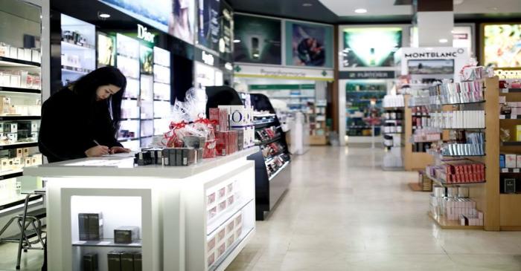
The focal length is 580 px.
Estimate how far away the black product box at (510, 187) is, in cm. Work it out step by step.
Edge pixels: (509, 178), (509, 193)
Actual size ≈ 15.8 cm
Apparent size = 193 - 178 = 15 px
Depth = focal length · actual size / apparent size = 580 · 15.8 / 15 = 610.9 cm
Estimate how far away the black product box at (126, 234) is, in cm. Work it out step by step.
Edge pixels: (113, 234), (139, 234)
Actual size ≈ 15.8 cm
Apparent size = 139 - 113 = 26 px
Depth = focal length · actual size / apparent size = 580 · 15.8 / 26 = 352.5 cm
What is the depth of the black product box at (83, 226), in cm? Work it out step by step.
Edge pixels: (83, 213), (83, 240)
Actual size ≈ 16.8 cm
Apparent size = 240 - 213 = 27 px
Depth = focal length · actual size / apparent size = 580 · 16.8 / 27 = 360.9 cm
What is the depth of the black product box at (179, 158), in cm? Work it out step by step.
Edge pixels: (179, 148), (179, 166)
Actual size ≈ 10.5 cm
Apparent size = 166 - 148 = 18 px
Depth = focal length · actual size / apparent size = 580 · 10.5 / 18 = 338.3 cm
